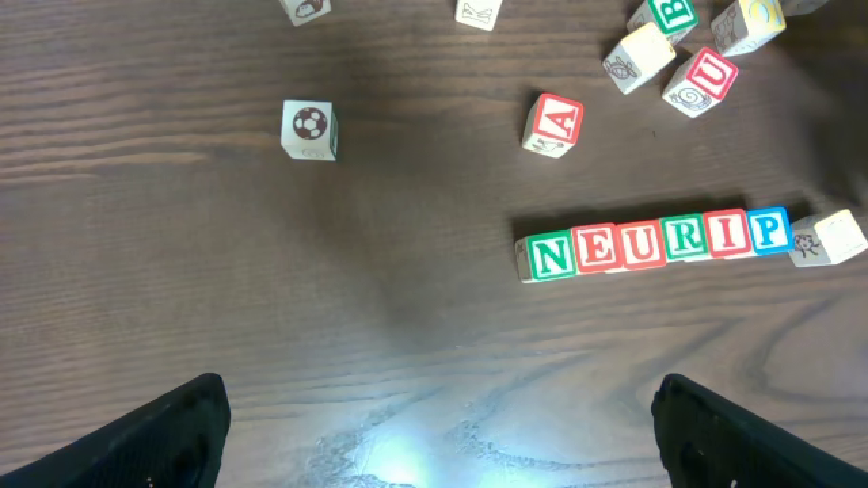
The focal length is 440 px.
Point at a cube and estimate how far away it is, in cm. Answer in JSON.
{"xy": [643, 53], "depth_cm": 29.5}
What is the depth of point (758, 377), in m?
0.308
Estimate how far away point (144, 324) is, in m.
0.282
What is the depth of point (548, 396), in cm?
29.6
